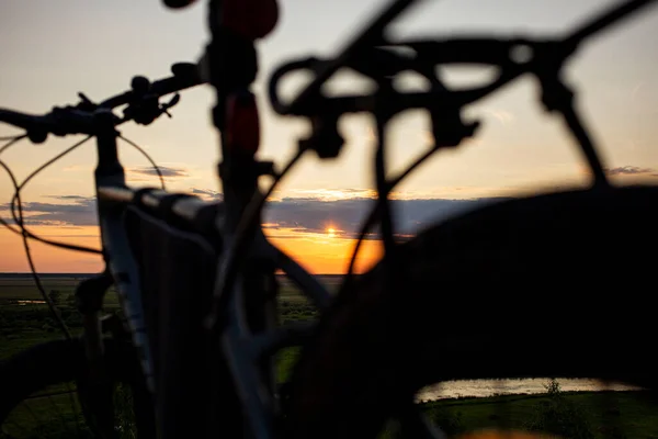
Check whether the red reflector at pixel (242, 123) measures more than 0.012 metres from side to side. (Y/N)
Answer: Y.
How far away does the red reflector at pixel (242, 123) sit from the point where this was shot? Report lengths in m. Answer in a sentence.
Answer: The camera sees the red reflector at pixel (242, 123) at a depth of 0.802 metres.
